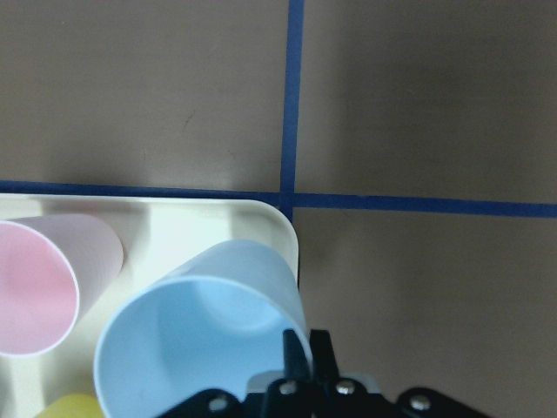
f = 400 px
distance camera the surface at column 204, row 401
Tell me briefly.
Around 105 millimeters.
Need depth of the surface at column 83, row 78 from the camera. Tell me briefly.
Around 271 millimeters.
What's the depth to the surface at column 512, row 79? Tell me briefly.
Maybe 264 millimeters.
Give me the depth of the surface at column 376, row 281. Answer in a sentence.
It's 290 millimeters away.
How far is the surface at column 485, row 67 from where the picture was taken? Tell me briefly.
264 millimeters or so.
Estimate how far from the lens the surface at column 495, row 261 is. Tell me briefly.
Estimated at 285 millimeters.
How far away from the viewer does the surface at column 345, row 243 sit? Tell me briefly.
286 millimeters from the camera.
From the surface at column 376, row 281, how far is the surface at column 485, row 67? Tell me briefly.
Somewhere around 161 millimeters.
